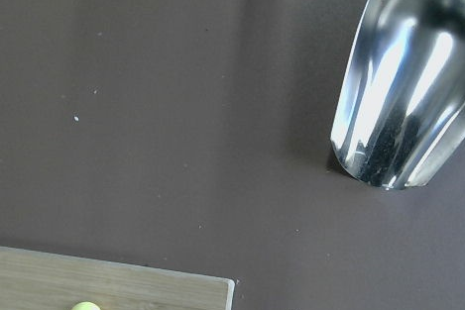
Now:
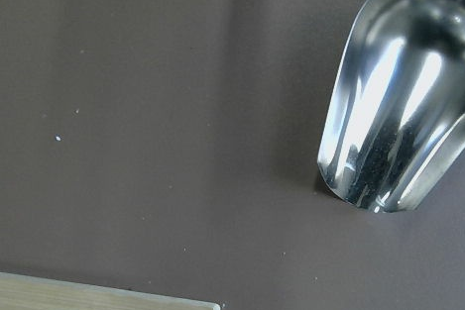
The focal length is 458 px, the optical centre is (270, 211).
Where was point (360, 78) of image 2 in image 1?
[372, 60]
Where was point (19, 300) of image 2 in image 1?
[38, 275]
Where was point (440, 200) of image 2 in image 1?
[450, 178]
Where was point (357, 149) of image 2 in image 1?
[369, 129]
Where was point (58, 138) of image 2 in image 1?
[76, 118]
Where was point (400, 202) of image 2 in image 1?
[410, 179]
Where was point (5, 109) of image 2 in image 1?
[24, 90]
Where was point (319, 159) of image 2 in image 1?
[332, 137]
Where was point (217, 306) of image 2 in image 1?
[231, 281]
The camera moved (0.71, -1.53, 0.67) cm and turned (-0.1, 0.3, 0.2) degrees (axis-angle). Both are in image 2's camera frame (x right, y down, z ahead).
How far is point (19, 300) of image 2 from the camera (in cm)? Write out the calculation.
Same point in image 1: (38, 275)
Lens distortion: small
Without the rotation = (38, 275) rotated by (0.1, -0.3, -0.2) degrees = (35, 275)
Shift in y = 275 − 300 = -25 px
Pixels from centre = 275 − 211 = 64 px
Depth = (focal length × move down − pixels from centre × move ahead) / shift = (458 × (-1.53) − 64 × 0.67) / (-25) = (-700.74 − 42.88) / (-25) = -743.62 / (-25) = 29.7 cm
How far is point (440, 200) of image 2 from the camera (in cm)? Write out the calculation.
Same point in image 1: (450, 178)
Lens distortion: small
Without the rotation = (450, 178) rotated by (0.1, -0.3, -0.2) degrees = (447, 177)
Shift in y = 177 − 200 = -23 px
Pixels from centre = 177 − 211 = -34 px
Depth = (focal length × move down − pixels from centre × move ahead) / shift = (458 × (-1.53) − (-34) × 0.67) / (-23) = (-700.74 − (-22.78)) / (-23) = -677.96 / (-23) = 29.5 cm
